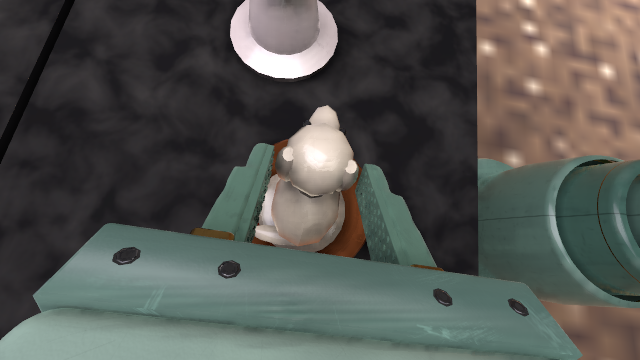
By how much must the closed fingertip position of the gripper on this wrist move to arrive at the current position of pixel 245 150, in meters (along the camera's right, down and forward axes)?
(-0.077, -0.025, 0.125)

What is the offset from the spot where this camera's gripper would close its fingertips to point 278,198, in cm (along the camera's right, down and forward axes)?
(-2.6, 1.8, 2.2)

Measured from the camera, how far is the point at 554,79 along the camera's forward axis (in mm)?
1278

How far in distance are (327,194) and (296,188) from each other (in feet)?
0.065

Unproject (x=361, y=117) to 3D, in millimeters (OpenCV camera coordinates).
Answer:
(47, -71, 299)

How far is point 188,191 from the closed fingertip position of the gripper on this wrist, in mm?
170

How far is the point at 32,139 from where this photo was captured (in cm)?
26.0

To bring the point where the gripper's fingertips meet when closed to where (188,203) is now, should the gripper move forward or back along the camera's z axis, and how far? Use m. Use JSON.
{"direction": "forward", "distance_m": 0.107}

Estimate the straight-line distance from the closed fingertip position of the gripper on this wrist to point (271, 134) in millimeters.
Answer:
147

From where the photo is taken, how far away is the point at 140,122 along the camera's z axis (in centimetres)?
27.4

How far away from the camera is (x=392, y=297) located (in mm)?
60

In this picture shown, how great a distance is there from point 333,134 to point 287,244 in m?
0.116

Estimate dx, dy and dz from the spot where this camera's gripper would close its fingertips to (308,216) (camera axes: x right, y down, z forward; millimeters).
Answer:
(-5, 29, 12)

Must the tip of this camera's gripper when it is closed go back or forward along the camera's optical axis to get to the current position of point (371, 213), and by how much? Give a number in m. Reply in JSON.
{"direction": "back", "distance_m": 0.028}

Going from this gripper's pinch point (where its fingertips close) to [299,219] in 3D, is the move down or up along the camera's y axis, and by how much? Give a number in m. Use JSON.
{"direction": "down", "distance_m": 0.031}

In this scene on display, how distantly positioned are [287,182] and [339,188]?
0.036m

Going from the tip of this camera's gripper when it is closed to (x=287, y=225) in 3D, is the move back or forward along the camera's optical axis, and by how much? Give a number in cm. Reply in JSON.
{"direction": "forward", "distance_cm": 2.3}

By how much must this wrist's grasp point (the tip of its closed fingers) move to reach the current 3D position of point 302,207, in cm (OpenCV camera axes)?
(-0.9, 2.3, 1.1)

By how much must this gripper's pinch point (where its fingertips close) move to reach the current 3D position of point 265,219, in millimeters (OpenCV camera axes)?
(-47, 41, 83)

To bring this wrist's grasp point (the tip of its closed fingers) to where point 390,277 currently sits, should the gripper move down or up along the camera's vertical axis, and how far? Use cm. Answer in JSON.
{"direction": "down", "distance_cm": 3.0}
